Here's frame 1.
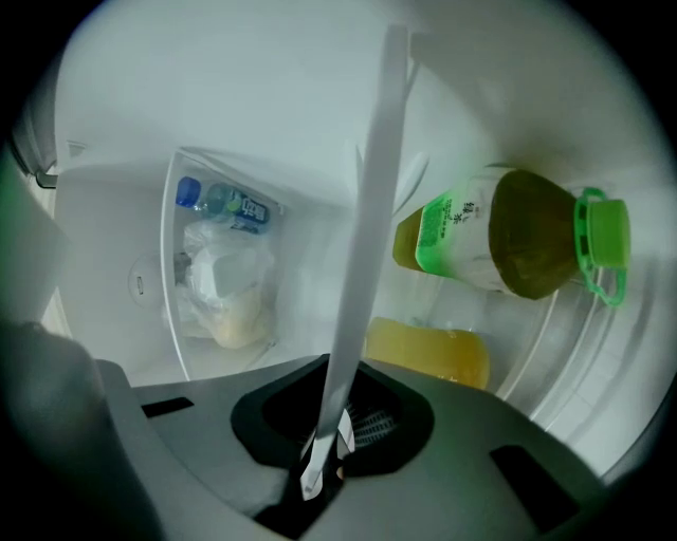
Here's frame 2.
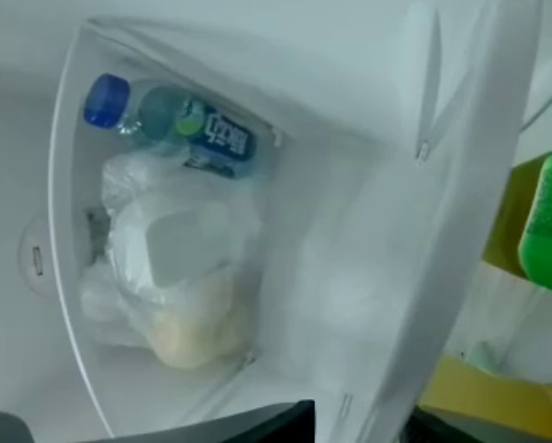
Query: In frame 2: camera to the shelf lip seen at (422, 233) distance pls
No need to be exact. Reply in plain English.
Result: Seen from the camera, the shelf lip seen at (422, 233) lies at a depth of 0.28 meters.
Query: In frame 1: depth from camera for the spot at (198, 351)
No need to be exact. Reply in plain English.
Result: The depth of the spot at (198, 351) is 0.33 meters.
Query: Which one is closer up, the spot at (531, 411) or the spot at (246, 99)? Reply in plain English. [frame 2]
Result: Between the spot at (246, 99) and the spot at (531, 411), the nearer to the camera turns out to be the spot at (531, 411).
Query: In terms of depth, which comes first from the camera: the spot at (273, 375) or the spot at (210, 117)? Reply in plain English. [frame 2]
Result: Of the spot at (273, 375) and the spot at (210, 117), the camera is closer to the spot at (210, 117).
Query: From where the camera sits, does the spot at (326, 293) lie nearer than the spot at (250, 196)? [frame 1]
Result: No.
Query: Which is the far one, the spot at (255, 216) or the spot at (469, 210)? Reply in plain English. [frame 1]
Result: Between the spot at (255, 216) and the spot at (469, 210), the one lying at greater depth is the spot at (255, 216).
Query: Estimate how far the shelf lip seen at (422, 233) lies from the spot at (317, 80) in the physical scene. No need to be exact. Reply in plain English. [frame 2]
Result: The distance of the spot at (317, 80) from the shelf lip seen at (422, 233) is about 0.22 meters.
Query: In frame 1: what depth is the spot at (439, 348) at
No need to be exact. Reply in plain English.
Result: The distance between the lens and the spot at (439, 348) is 0.15 meters.
